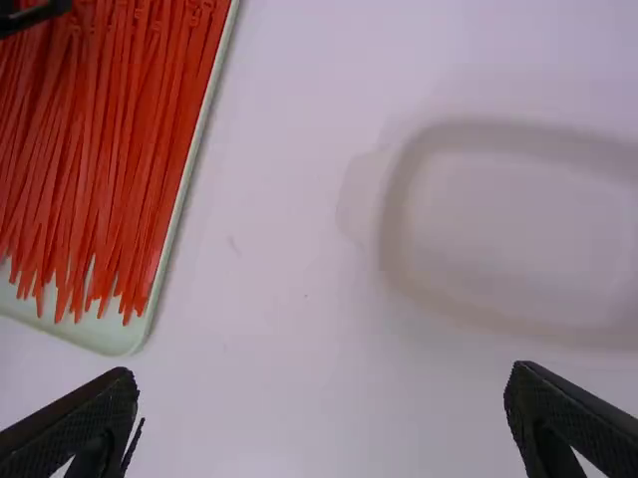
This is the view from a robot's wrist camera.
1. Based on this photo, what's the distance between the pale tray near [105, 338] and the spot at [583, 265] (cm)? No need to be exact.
Best guess: 38cm.
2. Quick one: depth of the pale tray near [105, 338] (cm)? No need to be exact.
That's 34cm.
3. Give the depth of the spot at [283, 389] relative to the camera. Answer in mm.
That's 304mm.
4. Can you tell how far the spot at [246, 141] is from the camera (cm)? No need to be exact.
Maybe 32cm.
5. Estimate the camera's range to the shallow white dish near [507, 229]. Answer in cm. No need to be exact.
27cm from the camera.
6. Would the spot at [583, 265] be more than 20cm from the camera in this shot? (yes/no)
Yes
